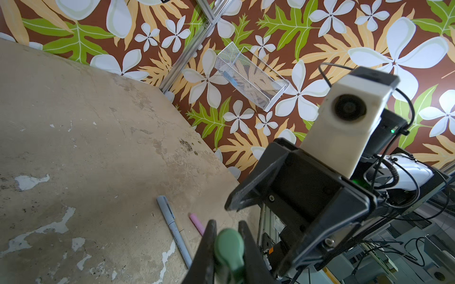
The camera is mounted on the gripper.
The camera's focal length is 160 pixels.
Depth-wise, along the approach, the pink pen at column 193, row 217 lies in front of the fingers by 187 millimeters.
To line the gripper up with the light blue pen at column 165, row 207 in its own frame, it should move 119 millimeters to the left and 165 millimeters down.
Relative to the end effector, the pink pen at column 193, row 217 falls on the left.
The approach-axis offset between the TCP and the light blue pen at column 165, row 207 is 166 millimeters.
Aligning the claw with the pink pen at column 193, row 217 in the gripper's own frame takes 71 millimeters to the left and 218 millimeters down.
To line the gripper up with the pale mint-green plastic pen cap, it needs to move 2 millimeters to the right.
